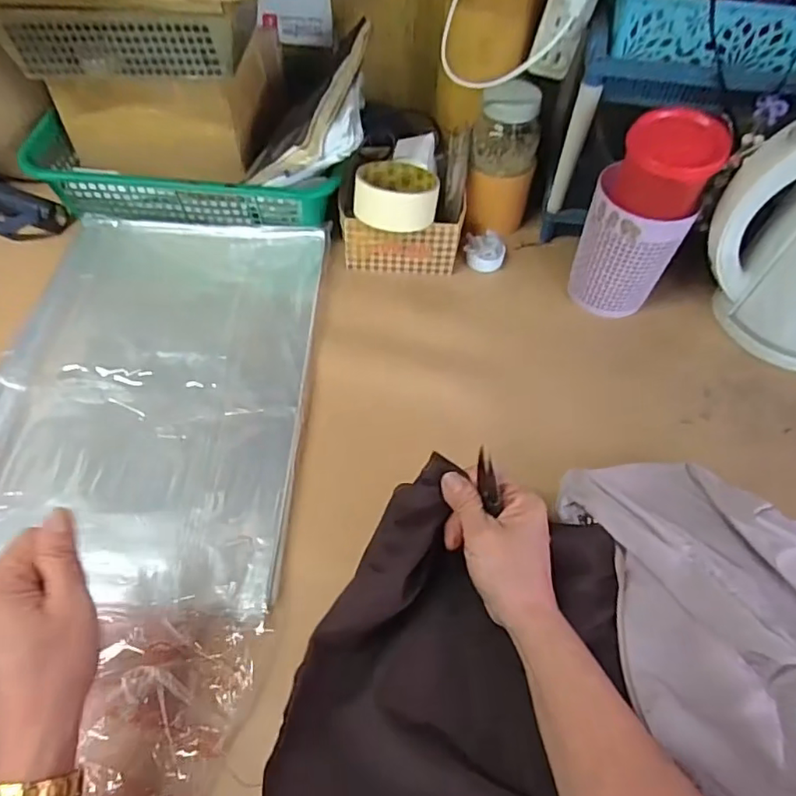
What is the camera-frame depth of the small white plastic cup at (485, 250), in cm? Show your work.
Edges: (464, 252), (506, 252)
Physical size across the view ≈ 4.7 cm
Apparent size = 506 − 464 = 42 px
Focal length ≈ 570 px
Depth = focal length × physical size / apparent size = 570 × 4.7 / 42 = 63.8 cm
